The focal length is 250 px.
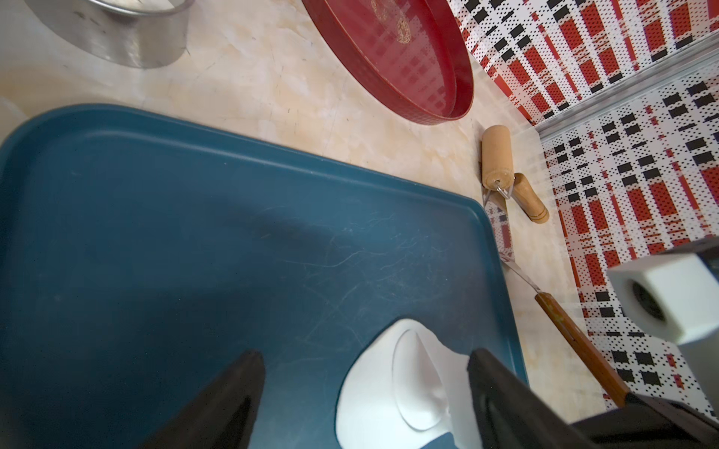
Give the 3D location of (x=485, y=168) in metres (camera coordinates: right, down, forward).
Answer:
(0.175, -0.072, 0.363)

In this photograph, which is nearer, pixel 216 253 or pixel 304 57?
pixel 216 253

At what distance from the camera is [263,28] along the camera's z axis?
7.71 inches

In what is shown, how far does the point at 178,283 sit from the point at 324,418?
4.06 inches

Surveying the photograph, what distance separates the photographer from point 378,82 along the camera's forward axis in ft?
0.791

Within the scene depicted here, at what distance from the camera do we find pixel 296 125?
191mm

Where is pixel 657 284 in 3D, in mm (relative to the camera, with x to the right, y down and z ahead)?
(129, 26, 110)

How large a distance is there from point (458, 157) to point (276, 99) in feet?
0.830

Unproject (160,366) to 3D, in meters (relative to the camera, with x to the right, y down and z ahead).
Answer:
(-0.087, 0.058, 0.108)

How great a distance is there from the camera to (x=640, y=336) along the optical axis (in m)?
0.482

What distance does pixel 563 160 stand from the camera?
658mm

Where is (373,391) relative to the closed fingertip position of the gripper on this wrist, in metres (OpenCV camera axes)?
(0.006, 0.052, 0.067)

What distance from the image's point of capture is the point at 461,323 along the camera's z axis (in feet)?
0.791

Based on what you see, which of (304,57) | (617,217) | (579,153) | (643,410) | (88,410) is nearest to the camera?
(88,410)

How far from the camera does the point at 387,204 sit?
0.223m

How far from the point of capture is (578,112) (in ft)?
2.104

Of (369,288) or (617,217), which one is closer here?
(369,288)

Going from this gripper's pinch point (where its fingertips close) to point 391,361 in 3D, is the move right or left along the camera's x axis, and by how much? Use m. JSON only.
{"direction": "right", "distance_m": 0.019}

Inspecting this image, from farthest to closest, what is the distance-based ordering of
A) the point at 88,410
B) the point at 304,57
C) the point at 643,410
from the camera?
the point at 304,57
the point at 643,410
the point at 88,410

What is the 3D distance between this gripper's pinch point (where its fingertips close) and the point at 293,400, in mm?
67

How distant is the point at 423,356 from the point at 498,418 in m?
0.128

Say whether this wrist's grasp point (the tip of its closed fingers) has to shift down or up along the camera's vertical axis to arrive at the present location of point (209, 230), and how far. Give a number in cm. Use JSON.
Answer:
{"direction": "up", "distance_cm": 4.6}

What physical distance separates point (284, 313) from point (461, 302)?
180 mm

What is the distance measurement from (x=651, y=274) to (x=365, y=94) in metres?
0.237

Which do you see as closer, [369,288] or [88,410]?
[88,410]

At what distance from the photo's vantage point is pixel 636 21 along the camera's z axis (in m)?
0.481

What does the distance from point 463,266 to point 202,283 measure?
0.775 feet
